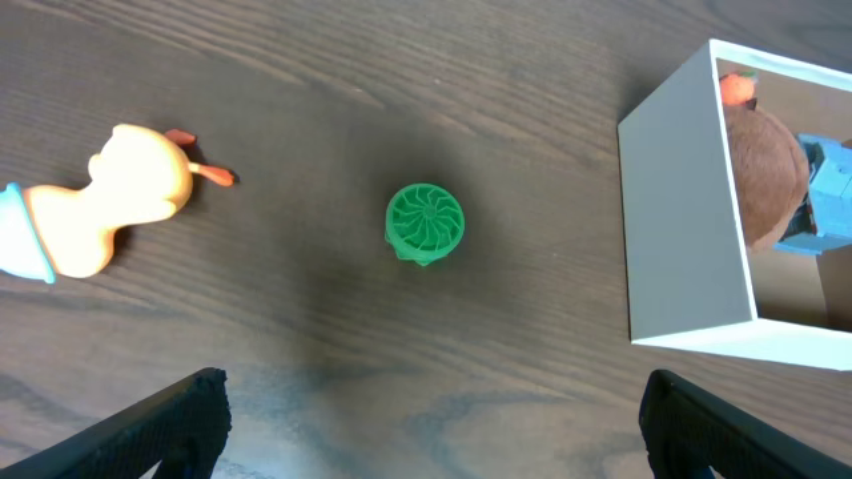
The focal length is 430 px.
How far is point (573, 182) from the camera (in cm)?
34.4
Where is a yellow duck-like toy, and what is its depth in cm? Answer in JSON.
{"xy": [127, 193], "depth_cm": 23.6}
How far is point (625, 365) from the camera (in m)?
0.304
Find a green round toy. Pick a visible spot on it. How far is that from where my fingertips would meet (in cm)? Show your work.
Where the fingertips would meet: pixel (424, 393), depth ≈ 9.5 cm
Green round toy: pixel (425, 222), depth ≈ 27.8 cm
Ahead = object depth - fingertip depth = 27.8 - 9.5 = 18.3 cm
Right of the fingertips ≈ -0.2 cm
Down from the fingertips ≈ -4.5 cm
Distance = √(ahead² + right² + down²) = √(18.3² + (-0.2)² + (-4.5)²) = 18.8 cm
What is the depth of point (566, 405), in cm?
28.7
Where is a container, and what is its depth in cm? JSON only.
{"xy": [686, 228], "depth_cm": 27.0}
